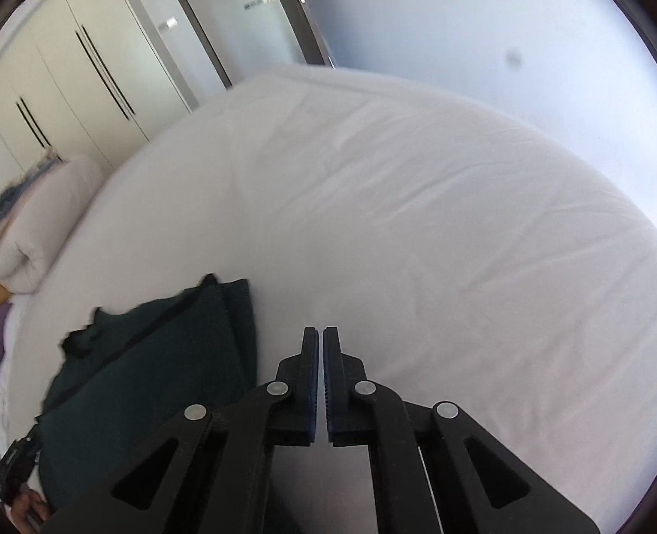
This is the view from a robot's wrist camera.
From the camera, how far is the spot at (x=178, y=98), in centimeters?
142.3 cm
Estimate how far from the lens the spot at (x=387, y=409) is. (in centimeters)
6.3 cm
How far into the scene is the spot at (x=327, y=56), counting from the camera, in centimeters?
130.6 cm
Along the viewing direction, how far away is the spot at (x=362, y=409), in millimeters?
67 mm
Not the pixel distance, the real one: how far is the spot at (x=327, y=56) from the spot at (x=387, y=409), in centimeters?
185.6 cm
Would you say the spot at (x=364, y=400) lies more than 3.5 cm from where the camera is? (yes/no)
yes
